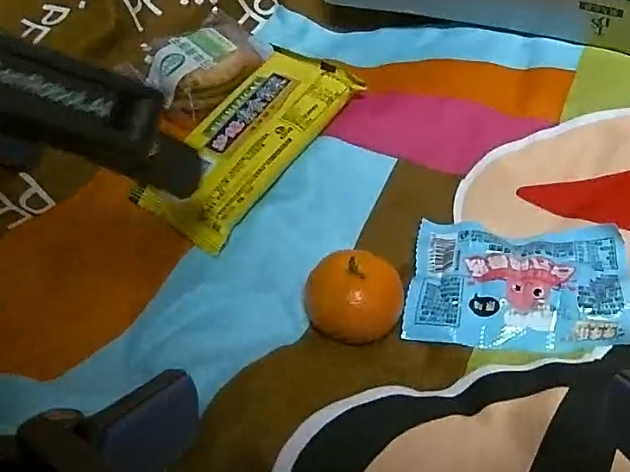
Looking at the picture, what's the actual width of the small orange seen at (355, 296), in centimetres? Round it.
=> 4
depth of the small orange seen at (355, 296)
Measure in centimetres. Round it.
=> 23
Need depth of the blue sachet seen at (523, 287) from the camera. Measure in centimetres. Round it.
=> 24
